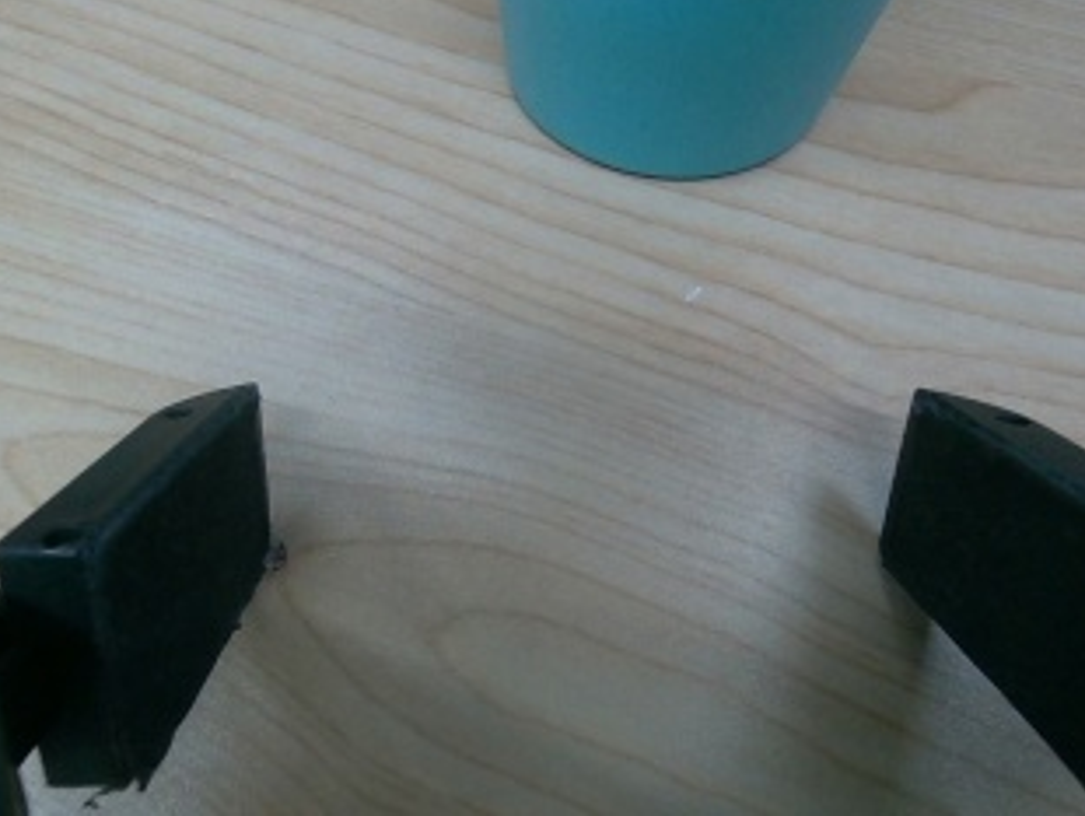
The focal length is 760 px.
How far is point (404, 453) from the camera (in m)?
0.11
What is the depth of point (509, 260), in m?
0.12
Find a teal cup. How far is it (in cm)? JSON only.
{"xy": [687, 64], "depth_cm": 10.6}
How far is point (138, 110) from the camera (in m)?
0.14
